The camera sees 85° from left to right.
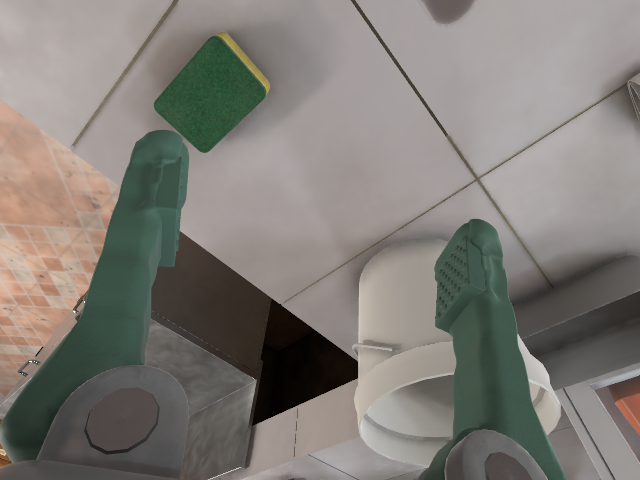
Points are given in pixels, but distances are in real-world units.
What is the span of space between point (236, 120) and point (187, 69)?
5.8 centimetres

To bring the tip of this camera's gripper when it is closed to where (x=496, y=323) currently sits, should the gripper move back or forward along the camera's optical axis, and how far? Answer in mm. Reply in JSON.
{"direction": "back", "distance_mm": 38}

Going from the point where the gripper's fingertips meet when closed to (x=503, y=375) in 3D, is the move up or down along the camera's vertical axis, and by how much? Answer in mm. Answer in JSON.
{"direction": "down", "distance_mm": 44}

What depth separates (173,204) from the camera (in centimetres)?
9.4

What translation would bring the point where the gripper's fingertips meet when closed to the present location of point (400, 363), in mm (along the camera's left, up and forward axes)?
(-71, -124, 182)

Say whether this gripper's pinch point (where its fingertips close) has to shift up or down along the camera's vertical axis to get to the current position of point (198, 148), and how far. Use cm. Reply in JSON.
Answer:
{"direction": "up", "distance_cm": 8.0}

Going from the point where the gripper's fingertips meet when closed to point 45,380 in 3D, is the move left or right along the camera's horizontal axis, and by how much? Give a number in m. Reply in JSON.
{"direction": "left", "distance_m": 0.044}

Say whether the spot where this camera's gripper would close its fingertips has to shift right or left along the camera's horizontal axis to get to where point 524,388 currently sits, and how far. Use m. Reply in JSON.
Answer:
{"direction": "right", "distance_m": 0.046}

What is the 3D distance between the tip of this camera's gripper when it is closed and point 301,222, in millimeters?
311

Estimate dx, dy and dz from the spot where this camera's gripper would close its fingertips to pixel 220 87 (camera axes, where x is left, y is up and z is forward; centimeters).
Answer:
(9.2, 12.7, 18.4)

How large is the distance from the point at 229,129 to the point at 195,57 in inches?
2.60

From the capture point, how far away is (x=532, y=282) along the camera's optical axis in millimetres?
496

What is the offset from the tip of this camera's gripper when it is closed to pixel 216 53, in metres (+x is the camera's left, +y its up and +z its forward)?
(0.091, 0.149, 0.167)

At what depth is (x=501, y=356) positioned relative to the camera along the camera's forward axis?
0.087 meters

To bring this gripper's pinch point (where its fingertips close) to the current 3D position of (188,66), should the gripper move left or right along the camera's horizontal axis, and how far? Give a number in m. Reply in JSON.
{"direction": "left", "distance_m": 0.118}

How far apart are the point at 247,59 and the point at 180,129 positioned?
9.3 centimetres

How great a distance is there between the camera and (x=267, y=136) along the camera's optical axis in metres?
0.379

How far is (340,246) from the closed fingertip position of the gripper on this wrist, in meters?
0.333

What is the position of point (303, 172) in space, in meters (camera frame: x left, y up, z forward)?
(0.019, 0.077, 0.403)

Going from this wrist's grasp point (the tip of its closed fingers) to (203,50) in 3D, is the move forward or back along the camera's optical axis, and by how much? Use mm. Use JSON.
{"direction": "forward", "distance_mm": 166}
